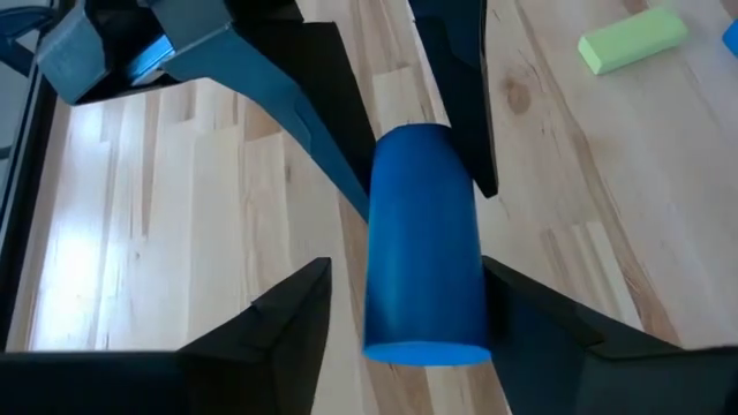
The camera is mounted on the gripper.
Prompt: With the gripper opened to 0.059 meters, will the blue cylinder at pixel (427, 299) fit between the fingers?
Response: Yes.

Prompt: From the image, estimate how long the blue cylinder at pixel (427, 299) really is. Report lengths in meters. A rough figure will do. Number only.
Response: 0.06

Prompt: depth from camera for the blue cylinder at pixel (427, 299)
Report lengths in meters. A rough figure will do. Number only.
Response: 0.08

